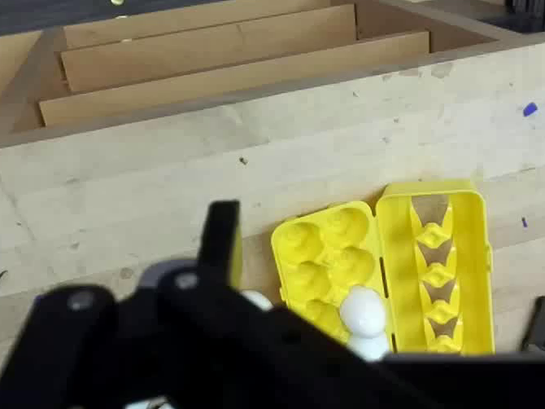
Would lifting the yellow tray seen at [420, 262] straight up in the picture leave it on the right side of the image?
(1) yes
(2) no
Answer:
(1)
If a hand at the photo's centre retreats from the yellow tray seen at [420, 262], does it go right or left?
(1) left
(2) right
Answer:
(1)
